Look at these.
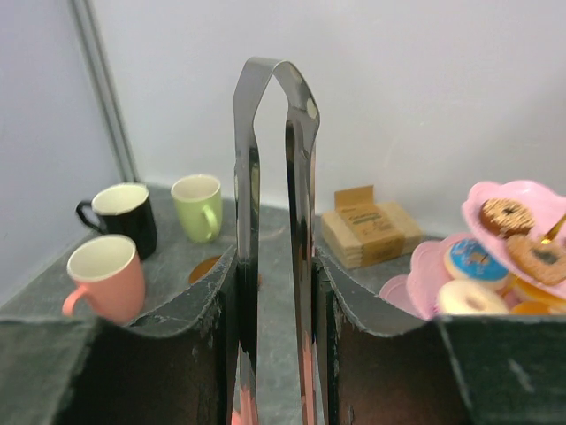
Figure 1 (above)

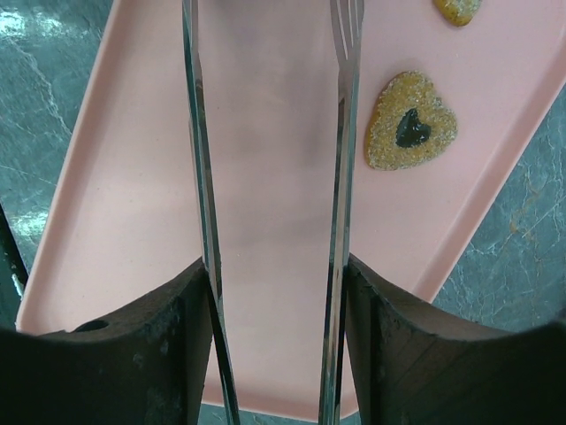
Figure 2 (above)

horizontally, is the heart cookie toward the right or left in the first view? Right
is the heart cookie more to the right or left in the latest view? Right
